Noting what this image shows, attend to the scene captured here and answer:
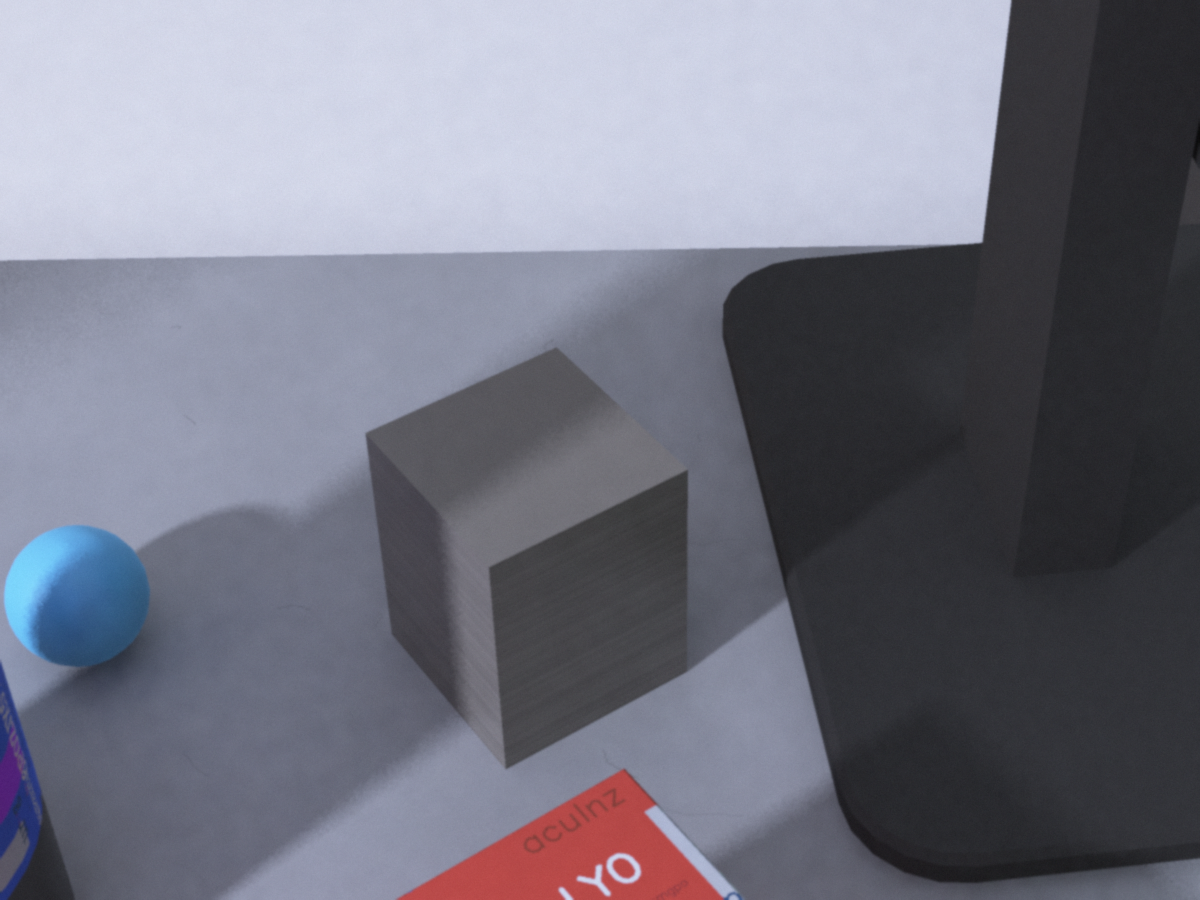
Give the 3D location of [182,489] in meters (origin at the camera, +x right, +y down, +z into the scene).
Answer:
(-0.112, 0.011, 0.570)

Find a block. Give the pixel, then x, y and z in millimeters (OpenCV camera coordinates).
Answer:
[533,552], at (-14, 22, 457)

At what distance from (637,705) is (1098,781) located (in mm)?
109

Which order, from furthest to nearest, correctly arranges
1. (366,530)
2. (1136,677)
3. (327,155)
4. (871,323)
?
(327,155) → (871,323) → (366,530) → (1136,677)

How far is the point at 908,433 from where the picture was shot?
1.852 ft

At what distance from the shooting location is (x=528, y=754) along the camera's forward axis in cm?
49.8

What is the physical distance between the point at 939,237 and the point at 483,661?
1.786 meters

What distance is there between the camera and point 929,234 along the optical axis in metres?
2.208

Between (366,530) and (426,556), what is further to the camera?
(366,530)

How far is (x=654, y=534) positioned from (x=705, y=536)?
0.075 metres

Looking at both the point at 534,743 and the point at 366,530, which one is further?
the point at 366,530

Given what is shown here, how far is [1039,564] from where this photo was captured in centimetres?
52.2

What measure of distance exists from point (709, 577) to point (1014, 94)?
14.3cm

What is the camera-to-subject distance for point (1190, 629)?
0.510m

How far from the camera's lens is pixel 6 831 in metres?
0.418

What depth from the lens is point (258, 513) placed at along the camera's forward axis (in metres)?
0.562

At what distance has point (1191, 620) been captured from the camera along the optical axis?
0.512 metres

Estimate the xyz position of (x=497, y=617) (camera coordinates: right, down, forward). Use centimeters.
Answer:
(-2.2, 3.6, 46.2)
